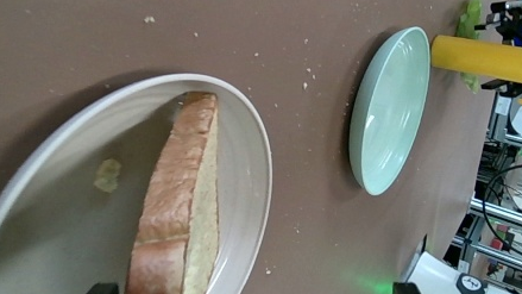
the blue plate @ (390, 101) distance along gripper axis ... 0.408 m
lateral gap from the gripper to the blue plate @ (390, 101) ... right: 0.137 m
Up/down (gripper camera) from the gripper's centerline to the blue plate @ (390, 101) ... up
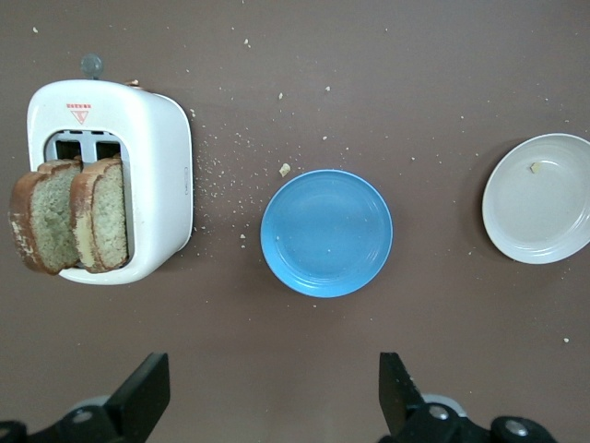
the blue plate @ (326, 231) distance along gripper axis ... 0.394 m
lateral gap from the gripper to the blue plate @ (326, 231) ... right: 0.054 m
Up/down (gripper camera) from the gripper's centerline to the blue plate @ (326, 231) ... up
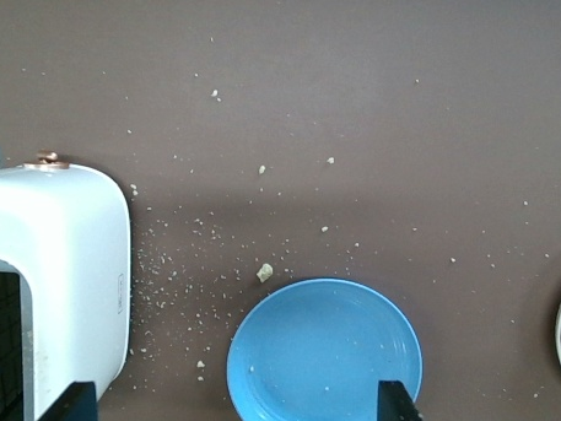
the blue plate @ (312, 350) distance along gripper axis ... 0.325 m
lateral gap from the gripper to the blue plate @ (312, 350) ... right: 0.055 m
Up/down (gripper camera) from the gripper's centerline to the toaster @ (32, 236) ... up
